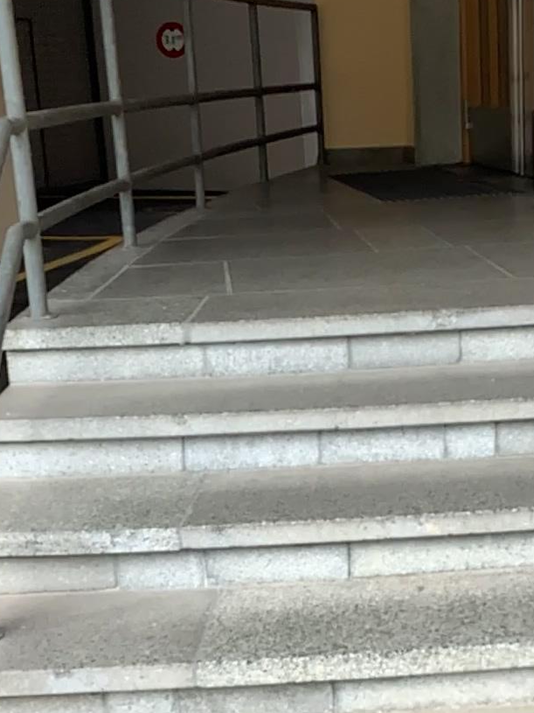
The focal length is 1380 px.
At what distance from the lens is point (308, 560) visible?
2.73m

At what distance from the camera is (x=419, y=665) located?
8.23ft

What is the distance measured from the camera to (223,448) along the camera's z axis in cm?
303

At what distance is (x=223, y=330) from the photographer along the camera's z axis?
131 inches

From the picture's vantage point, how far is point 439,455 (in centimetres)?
293

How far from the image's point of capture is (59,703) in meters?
2.51

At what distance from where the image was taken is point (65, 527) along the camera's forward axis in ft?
9.41

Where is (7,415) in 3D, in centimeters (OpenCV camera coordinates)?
(-58, 13, 317)

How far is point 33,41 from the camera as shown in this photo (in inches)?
134

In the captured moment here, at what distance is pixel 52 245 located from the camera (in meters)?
3.79

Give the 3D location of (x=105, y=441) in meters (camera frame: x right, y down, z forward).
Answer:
(-0.35, 0.19, 3.08)
